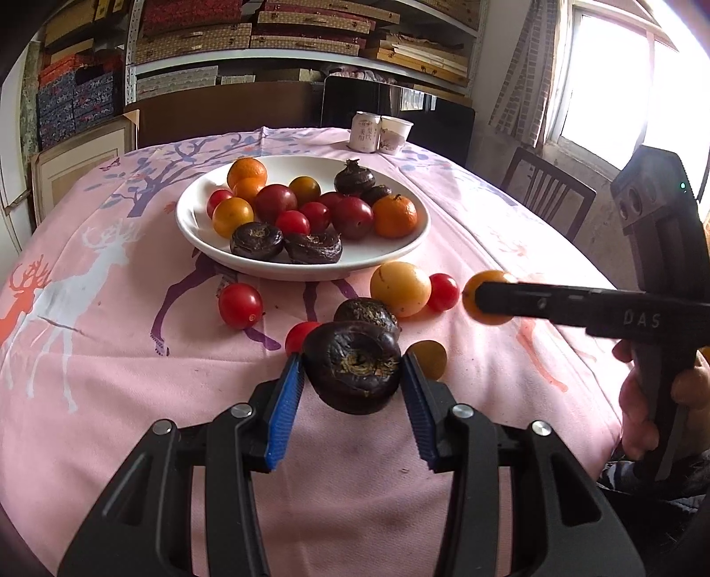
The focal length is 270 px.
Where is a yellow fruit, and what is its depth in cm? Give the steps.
Location: (398, 283)
Edge pixels: (377, 268), (424, 305)
Size in the image = sqrt((424 - 377)^2 + (305 - 268)^2) = 60 px
Actual size ≈ 4.1 cm
Distance from the camera = focal length * actual size / size in the image = 270 * 4.1 / 60 = 18.4 cm
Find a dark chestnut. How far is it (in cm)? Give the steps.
Location: (351, 359)
Edge pixels: (304, 367), (400, 367)
Size in the image = 400 - 304 = 96 px
Actual size ≈ 4.2 cm
Distance from the camera = focal length * actual size / size in the image = 270 * 4.2 / 96 = 11.8 cm
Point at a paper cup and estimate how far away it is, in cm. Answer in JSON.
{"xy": [395, 129], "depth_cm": 52.0}
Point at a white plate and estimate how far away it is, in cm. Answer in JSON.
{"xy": [188, 215], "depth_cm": 21.6}
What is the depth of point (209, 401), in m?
0.129
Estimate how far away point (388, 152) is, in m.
0.562
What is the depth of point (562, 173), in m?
0.684
